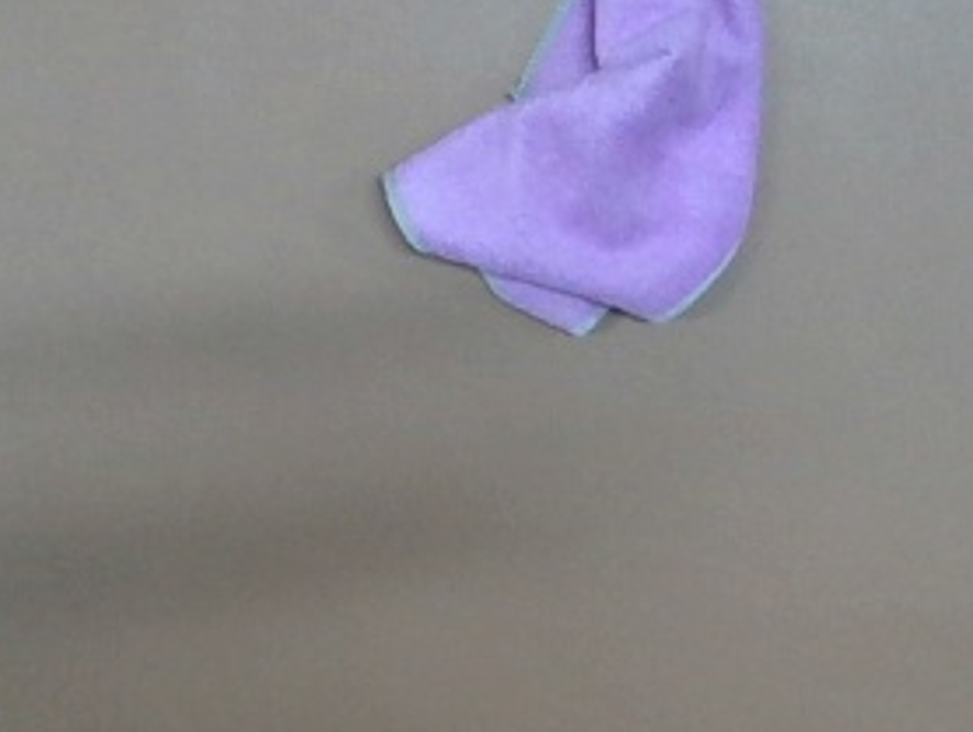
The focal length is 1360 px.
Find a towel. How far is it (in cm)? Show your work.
Pixel: (600, 134)
Edges: (536, 56), (743, 229)
Span in the image = sqrt((743 - 536)**2 + (229 - 56)**2) = 270 px
Physical span ~ 12.1 cm
Depth = focal length * physical span / span in the image = 1360 * 12.1 / 270 = 60.9 cm
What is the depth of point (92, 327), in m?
0.643
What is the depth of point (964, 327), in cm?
63.2
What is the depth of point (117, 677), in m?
0.681
